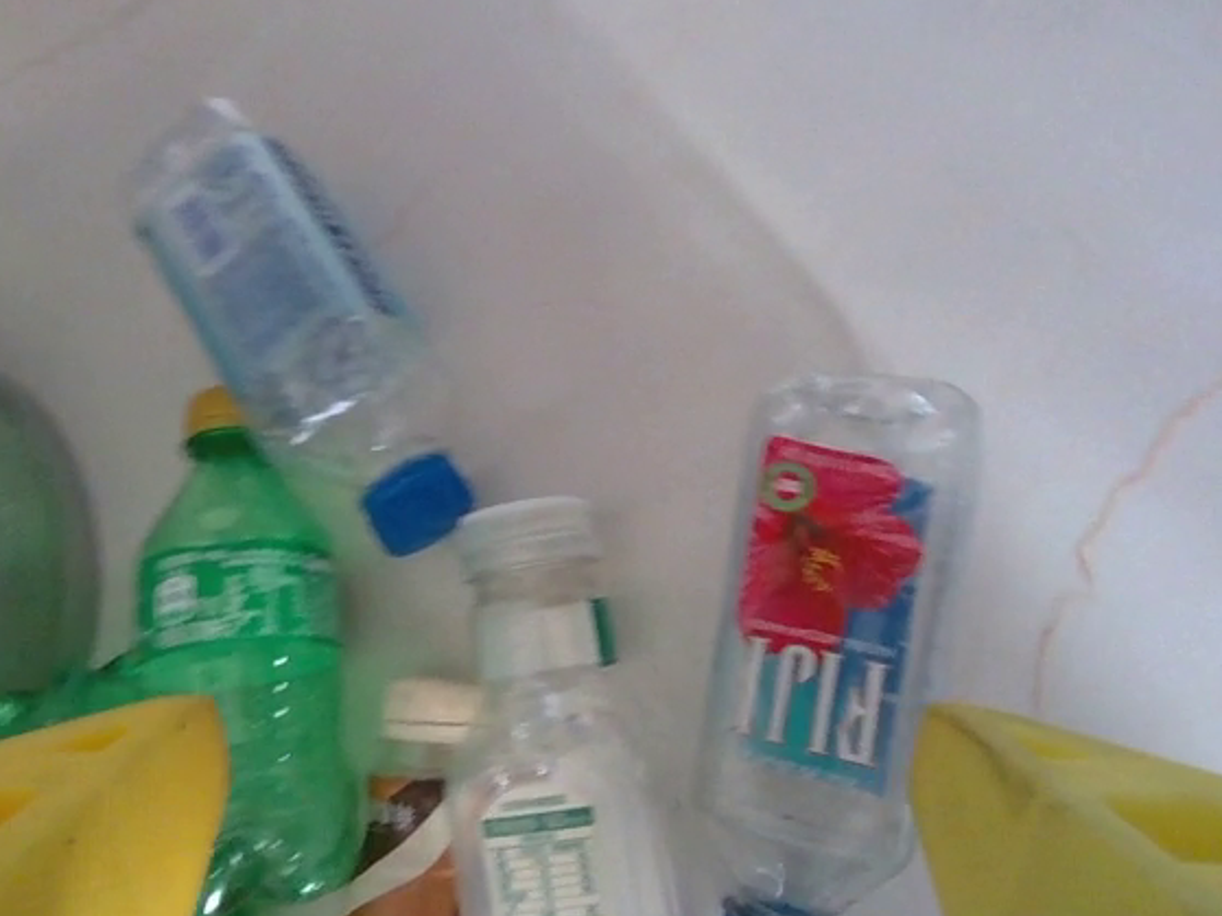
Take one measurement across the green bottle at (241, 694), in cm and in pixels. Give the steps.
Physical span ≈ 15.4 cm
Opposite edges: (211, 390), (262, 895)
Span in pixels = √((262 − 211)² + (895 − 390)²) = 508 px
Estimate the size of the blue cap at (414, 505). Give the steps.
Physical span ≈ 3.0 cm
Opposite edges: (376, 531), (460, 475)
Span in pixels = √((460 − 376)² + (531 − 475)²) = 101 px
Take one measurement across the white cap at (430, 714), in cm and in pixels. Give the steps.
Physical span ≈ 1.7 cm
Opposite edges: (429, 741), (433, 680)
Span in pixels = √((433 − 429)² + (741 − 680)²) = 61 px
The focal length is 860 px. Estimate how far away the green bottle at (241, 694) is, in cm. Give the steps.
Distance = focal length × physical span / span in pixels = 860 × 15.4 / 508 = 26.1 cm
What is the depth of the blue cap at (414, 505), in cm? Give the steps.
Distance = focal length × physical span / span in pixels = 860 × 3.0 / 101 = 25.5 cm
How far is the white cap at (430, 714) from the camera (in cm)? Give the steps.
Distance = focal length × physical span / span in pixels = 860 × 1.7 / 61 = 24.0 cm
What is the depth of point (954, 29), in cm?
26.9
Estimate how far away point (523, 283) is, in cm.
29.6
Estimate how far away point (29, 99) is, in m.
0.380
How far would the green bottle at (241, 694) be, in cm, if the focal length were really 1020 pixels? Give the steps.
Distance = focal length × physical span / span in pixels = 1020 × 15.4 / 508 = 30.9 cm
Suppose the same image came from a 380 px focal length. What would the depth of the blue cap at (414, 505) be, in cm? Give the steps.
Distance = focal length × physical span / span in pixels = 380 × 3.0 / 101 = 11.3 cm
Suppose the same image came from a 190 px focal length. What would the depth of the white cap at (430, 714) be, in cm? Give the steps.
Distance = focal length × physical span / span in pixels = 190 × 1.7 / 61 = 5.3 cm
